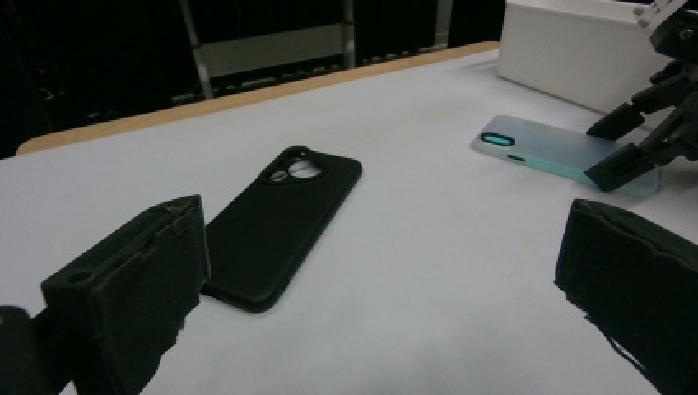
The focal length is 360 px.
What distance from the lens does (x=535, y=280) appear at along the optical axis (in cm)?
21.9

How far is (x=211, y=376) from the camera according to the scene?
176 millimetres

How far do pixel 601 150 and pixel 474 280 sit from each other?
0.678 feet

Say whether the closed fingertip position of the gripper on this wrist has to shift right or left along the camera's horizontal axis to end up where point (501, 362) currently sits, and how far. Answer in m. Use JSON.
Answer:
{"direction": "right", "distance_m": 0.067}

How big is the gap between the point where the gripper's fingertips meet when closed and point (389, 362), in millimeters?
102

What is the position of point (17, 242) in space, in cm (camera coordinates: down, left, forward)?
(3.2, 24.0, 25.6)

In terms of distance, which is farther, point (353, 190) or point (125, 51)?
point (125, 51)

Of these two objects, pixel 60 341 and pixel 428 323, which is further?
pixel 428 323

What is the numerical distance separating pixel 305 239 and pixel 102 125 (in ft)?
1.219

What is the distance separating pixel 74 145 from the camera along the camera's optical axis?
14.63 inches

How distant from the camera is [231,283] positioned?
210 mm

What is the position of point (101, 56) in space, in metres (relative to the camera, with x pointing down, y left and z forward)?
(-0.608, 1.065, 1.523)

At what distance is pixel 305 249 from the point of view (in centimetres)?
23.7

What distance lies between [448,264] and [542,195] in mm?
116

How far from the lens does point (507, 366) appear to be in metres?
0.178

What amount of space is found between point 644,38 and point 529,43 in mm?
121

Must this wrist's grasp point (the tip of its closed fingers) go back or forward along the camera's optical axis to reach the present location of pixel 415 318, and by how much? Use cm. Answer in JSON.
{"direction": "forward", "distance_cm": 8.7}

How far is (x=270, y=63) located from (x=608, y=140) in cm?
167.1

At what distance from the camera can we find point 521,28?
43.8cm

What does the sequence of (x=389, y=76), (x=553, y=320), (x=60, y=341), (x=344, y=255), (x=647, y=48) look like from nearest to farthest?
(x=60, y=341) → (x=553, y=320) → (x=344, y=255) → (x=647, y=48) → (x=389, y=76)

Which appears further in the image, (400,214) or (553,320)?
(400,214)

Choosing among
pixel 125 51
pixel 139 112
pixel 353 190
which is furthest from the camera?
pixel 139 112

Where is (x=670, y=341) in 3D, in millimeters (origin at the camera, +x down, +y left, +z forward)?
(26, -58, 65)

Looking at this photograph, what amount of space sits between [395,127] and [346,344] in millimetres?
257

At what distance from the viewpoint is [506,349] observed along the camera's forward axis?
0.606ft

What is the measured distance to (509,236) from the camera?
0.823ft

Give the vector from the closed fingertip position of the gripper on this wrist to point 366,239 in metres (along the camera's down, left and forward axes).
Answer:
(0.022, -0.002, 0.138)
